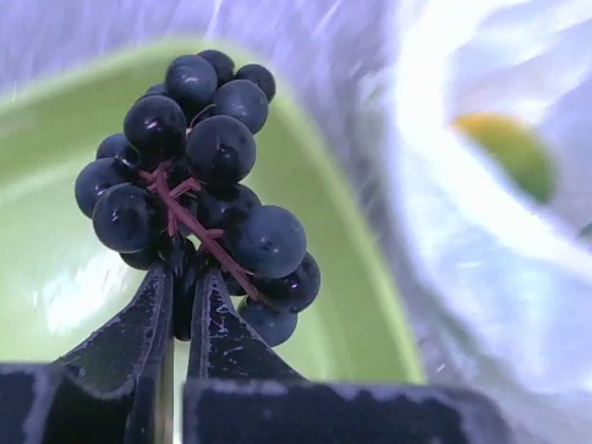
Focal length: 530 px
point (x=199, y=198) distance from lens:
141 mm
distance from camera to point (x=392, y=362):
293 mm
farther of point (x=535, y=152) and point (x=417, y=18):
Point (x=535, y=152)
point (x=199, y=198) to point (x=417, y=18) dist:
107 mm
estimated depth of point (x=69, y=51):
318 mm
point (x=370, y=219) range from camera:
365 mm
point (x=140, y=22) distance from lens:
330 mm
